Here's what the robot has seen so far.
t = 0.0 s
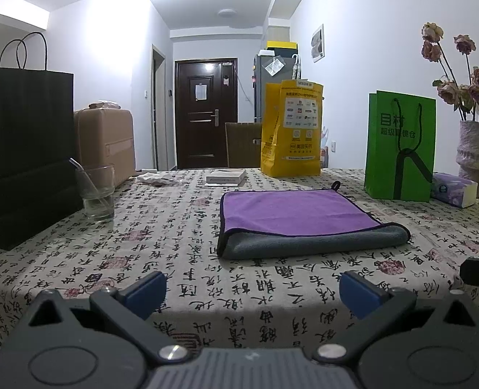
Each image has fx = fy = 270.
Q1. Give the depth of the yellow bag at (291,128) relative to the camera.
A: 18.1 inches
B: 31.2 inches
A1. B

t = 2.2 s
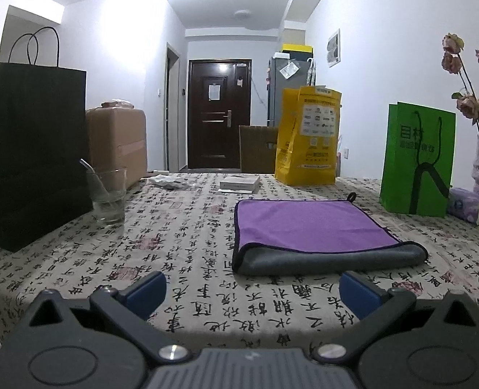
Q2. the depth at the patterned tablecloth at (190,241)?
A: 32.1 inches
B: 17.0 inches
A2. B

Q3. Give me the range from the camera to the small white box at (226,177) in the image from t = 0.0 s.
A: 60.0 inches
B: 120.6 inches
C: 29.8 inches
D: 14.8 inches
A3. C

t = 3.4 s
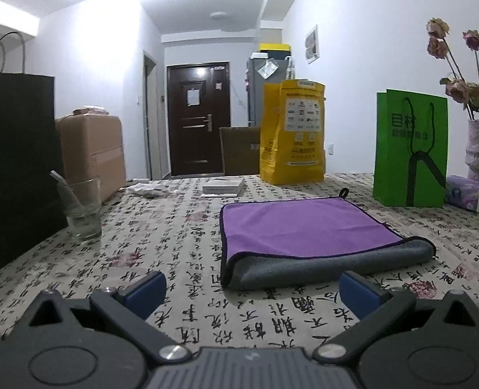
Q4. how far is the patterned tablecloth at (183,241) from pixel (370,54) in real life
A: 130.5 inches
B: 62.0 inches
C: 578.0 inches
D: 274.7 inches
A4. B

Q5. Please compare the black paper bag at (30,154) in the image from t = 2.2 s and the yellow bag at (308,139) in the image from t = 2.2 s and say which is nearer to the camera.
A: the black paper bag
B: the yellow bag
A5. A

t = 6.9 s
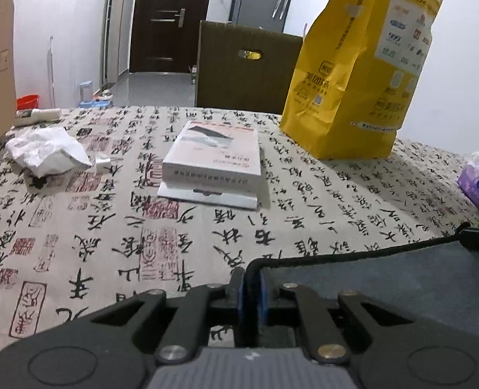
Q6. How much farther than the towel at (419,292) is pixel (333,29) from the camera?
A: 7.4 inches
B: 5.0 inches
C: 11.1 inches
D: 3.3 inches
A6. B

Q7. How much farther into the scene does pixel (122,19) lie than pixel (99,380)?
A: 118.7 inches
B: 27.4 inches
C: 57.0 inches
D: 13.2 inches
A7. A

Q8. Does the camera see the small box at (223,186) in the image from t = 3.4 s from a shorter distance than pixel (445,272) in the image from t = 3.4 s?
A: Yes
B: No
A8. B

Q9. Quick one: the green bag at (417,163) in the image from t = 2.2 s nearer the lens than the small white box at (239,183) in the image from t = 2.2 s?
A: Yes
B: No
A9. A

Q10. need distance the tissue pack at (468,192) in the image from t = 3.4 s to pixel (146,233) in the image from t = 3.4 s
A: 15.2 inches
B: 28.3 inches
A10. B

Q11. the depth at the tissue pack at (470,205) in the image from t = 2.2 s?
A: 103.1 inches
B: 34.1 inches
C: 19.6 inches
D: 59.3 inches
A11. C

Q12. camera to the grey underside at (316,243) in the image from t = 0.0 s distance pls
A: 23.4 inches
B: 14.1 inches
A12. B

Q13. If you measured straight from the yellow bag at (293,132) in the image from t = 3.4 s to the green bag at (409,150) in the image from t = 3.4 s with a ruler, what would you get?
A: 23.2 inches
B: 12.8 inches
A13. B

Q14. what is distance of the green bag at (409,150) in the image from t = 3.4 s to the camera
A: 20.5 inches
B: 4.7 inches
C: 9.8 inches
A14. A

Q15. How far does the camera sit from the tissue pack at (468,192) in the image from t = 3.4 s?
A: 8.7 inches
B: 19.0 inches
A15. B

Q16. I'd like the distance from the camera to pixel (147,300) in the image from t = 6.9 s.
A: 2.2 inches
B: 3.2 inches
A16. B

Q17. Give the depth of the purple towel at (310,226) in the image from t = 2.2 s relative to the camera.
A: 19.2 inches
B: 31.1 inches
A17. A

